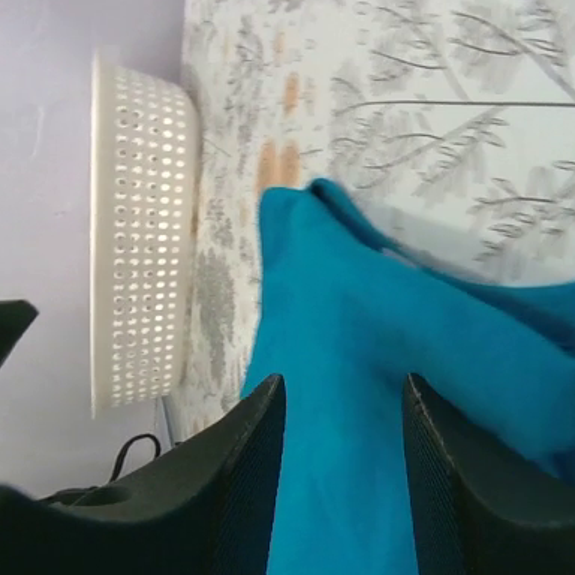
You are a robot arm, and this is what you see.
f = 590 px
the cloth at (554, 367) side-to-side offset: right: 4 cm
